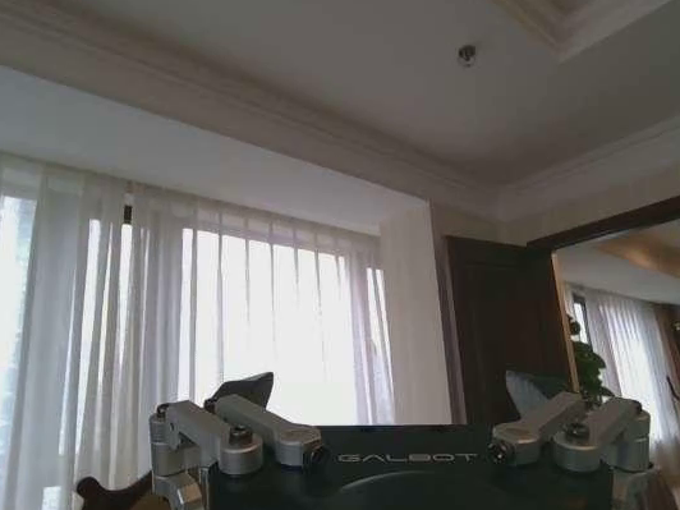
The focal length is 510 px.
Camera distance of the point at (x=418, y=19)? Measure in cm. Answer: Approximately 177.8 cm.
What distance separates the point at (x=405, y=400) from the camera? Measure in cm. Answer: Approximately 273.4 cm.
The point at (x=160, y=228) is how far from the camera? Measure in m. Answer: Approximately 2.751 m.
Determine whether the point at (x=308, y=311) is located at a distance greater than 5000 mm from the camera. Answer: Nope.
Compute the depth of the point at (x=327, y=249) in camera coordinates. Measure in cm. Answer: Approximately 344.8 cm.
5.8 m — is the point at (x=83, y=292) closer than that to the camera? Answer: Yep.
